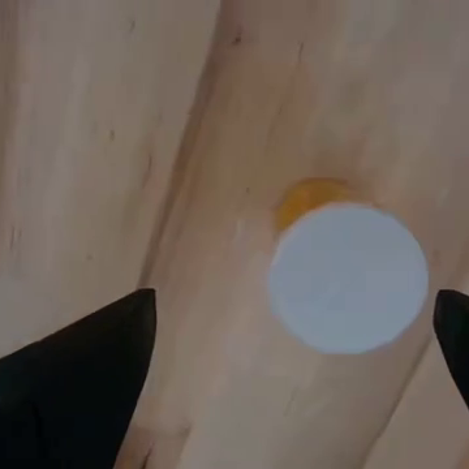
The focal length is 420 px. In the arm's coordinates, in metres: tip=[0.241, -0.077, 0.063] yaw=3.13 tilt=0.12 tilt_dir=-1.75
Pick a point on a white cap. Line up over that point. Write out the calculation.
White cap: pixel (347, 275)
Spot straight below the gripper: (299, 297)
Offset right in the image ≈ 0.013 m
Offset up in the image ≈ 0.006 m
Image right, in the arm's axes = (cos(yaw), sin(yaw)) = (cos(3.13), sin(3.13)) = (-1.000, 0.012)
Image up, in the arm's axes = (-sin(yaw), cos(yaw)) = (-0.012, -1.000)
Move = offset right × image right + offset up × image up = 0.013 × (-1.000, 0.012) + 0.006 × (-0.012, -1.000) = (-0.013, -0.006) m
Goal = tip + move = (0.241, -0.077) + (-0.013, -0.006) = (0.228, -0.083) m
Distance to move = √((-0.013)² + (-0.006)²) = 0.014 m
Already lined up (within 0.02 m)? 0.014 < 0.02, so yes
